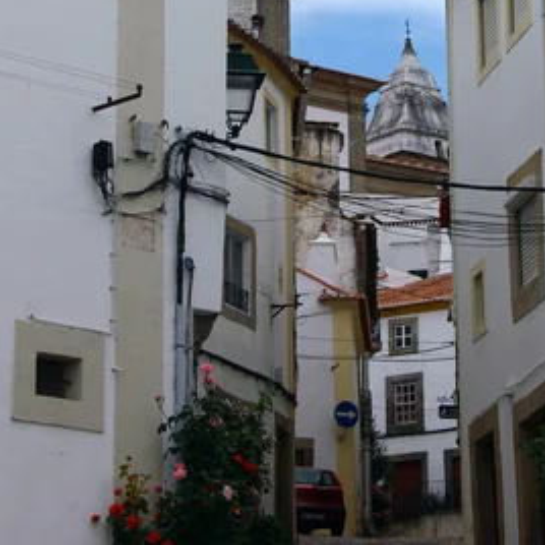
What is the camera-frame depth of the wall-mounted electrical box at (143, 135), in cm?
2079.7
